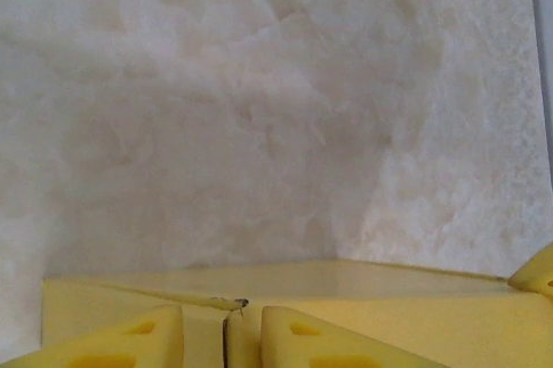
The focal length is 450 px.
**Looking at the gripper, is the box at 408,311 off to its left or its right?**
It's right for the box at 408,311.

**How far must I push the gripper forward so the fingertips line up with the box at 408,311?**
About 2.9 cm along the axis.

